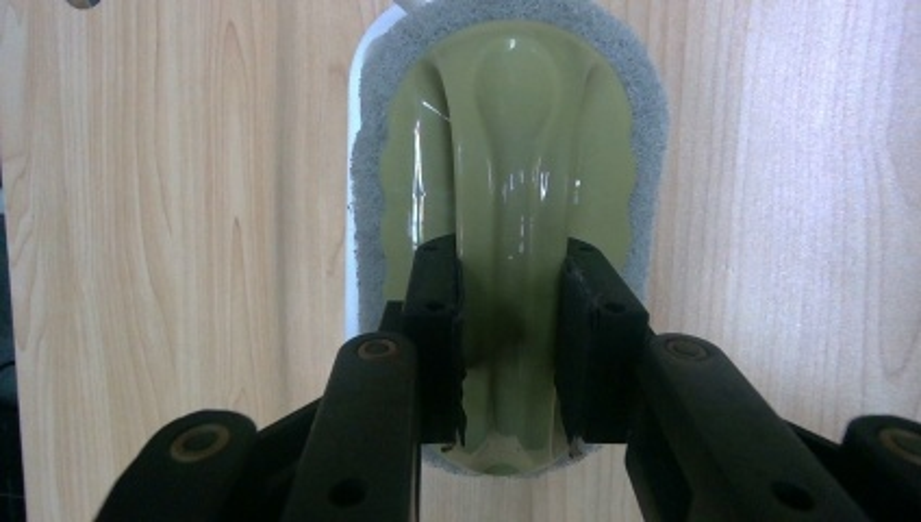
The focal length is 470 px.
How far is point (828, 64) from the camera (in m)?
0.16
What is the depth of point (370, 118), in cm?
11.8
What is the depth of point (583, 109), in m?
0.10
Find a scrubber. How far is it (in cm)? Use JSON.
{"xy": [509, 142], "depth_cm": 9.2}
